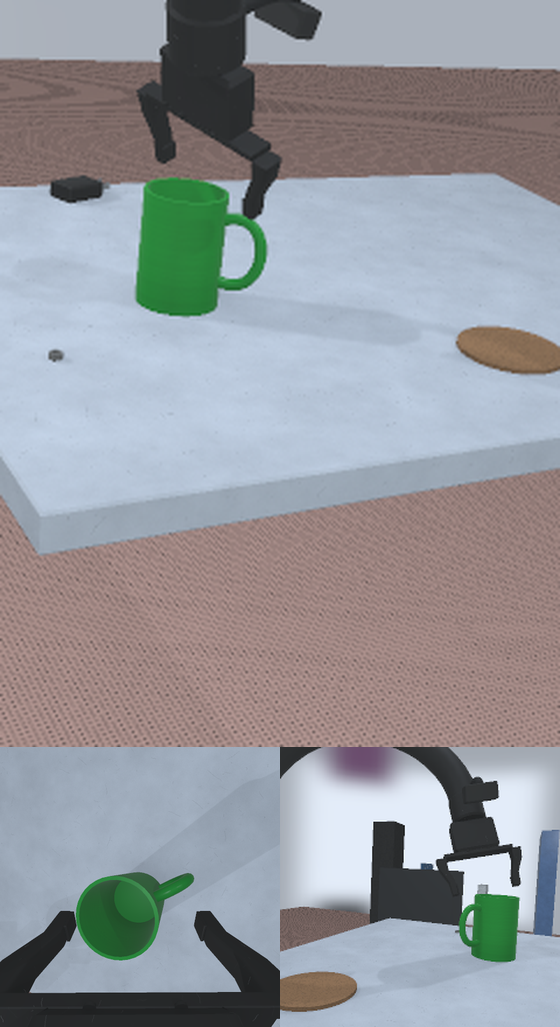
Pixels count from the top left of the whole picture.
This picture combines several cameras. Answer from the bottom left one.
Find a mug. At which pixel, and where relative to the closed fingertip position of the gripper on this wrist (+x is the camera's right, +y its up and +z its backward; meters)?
[125, 912], offset (-0.016, -0.011, -0.107)

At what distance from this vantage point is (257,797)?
199 millimetres

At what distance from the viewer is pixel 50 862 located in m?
0.253

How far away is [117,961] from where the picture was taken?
25.1cm

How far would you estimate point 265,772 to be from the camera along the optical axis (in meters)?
0.195

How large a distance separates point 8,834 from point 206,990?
0.352 m

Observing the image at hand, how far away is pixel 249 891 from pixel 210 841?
2.93 inches

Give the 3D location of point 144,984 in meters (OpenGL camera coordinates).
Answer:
(0.006, -0.135, -0.248)

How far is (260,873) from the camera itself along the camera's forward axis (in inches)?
8.15

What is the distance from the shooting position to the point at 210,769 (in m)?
0.204

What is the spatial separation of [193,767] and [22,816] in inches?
9.34

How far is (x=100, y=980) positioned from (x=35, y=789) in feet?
0.932

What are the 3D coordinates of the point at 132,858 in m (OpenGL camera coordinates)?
(-0.010, 0.037, -0.231)

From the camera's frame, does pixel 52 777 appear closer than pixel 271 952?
No

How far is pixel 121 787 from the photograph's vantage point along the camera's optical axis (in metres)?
0.224

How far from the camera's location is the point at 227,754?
200 mm
